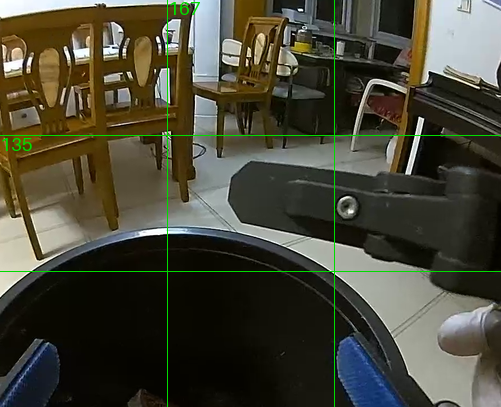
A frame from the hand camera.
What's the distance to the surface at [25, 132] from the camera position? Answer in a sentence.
The camera is 1.30m from the surface at [25, 132].
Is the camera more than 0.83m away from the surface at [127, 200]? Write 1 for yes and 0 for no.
1
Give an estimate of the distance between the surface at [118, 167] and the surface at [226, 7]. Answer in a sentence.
The distance is about 2.26m.
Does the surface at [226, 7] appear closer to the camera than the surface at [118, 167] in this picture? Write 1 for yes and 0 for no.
0
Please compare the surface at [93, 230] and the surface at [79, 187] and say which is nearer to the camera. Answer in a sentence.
I'd say the surface at [93, 230].
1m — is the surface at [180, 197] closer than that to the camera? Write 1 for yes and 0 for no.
0
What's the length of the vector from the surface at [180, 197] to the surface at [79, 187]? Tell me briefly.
Roughly 0.62m in a straight line.
